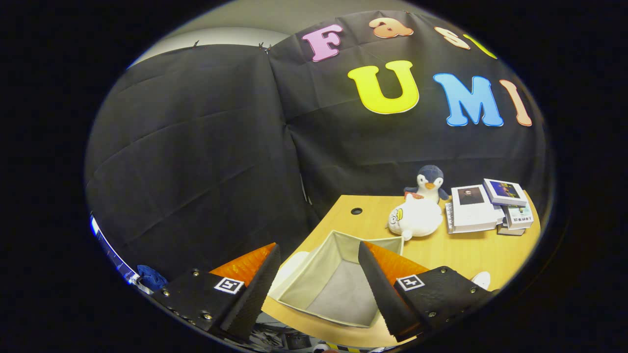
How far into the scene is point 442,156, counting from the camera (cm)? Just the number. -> 60.3
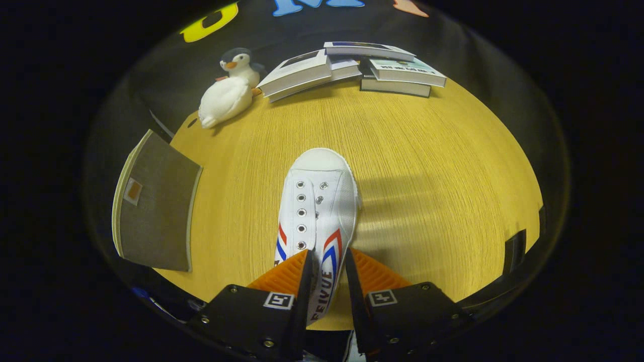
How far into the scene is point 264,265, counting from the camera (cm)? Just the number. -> 19.0
